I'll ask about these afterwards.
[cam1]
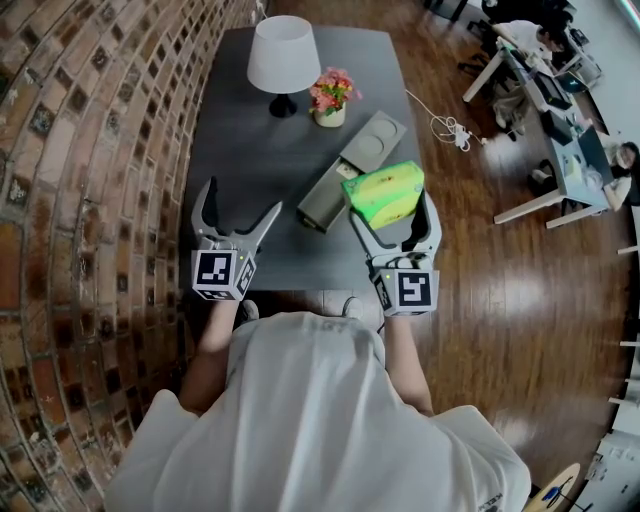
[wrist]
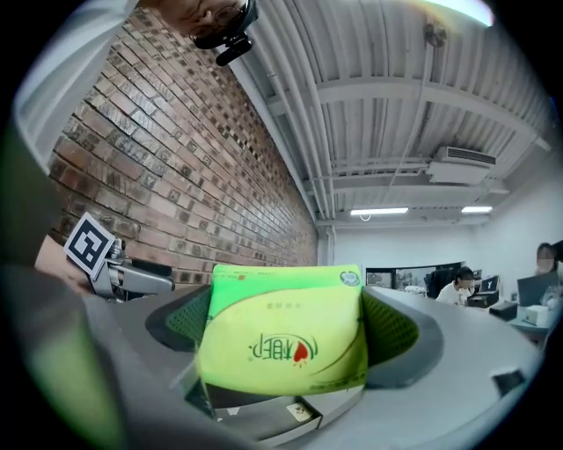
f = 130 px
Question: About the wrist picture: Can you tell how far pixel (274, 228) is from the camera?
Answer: 126.4 cm

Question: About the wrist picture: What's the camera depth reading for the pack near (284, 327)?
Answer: 7.6 cm

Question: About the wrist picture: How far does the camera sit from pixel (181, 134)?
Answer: 43.8 cm

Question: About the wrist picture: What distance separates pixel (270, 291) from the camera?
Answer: 9.6 cm

